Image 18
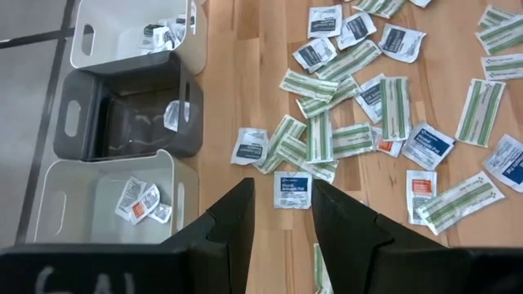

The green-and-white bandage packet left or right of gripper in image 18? right
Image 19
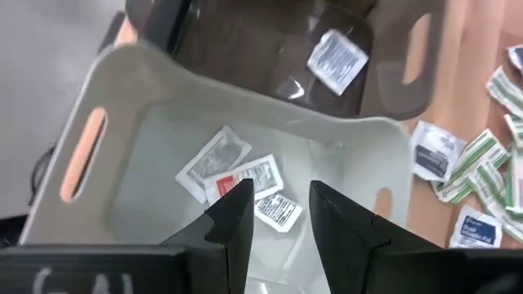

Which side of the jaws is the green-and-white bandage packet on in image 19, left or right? right
